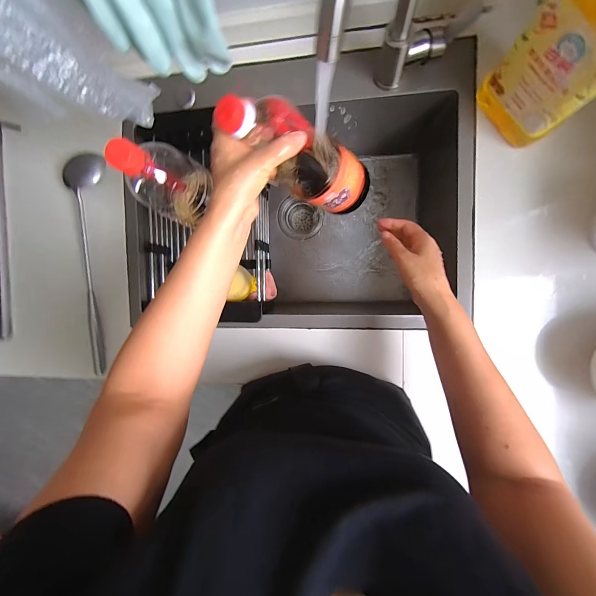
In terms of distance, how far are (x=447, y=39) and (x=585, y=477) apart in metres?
0.700

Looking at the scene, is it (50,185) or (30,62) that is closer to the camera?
(30,62)

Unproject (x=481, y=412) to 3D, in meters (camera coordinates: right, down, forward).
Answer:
(0.193, 0.120, 0.309)

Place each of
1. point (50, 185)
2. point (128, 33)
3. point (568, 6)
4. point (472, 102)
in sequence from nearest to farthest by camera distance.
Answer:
point (128, 33), point (568, 6), point (472, 102), point (50, 185)

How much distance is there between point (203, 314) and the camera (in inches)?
12.00

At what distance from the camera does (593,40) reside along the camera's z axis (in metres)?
0.277

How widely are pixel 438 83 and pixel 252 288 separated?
1.473 feet

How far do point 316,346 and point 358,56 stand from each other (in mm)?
475

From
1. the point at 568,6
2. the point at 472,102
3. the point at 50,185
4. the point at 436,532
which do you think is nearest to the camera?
the point at 436,532

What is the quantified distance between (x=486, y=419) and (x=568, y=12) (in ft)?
1.325

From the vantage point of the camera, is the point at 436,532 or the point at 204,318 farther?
the point at 204,318

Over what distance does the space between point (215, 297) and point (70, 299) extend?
580 millimetres

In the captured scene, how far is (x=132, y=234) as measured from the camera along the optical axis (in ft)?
1.787

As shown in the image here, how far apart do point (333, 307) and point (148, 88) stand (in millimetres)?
536

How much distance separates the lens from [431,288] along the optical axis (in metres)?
0.348

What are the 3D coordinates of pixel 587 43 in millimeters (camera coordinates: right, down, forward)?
(278, -243, 282)

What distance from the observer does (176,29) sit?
0.769ft

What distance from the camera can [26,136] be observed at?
568 mm

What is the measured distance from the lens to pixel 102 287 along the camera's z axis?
552 millimetres

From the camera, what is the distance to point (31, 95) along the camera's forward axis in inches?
11.42

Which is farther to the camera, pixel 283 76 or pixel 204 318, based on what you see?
pixel 283 76

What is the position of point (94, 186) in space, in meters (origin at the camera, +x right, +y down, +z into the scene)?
(-0.364, -0.199, 0.526)

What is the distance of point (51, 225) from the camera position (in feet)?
2.051
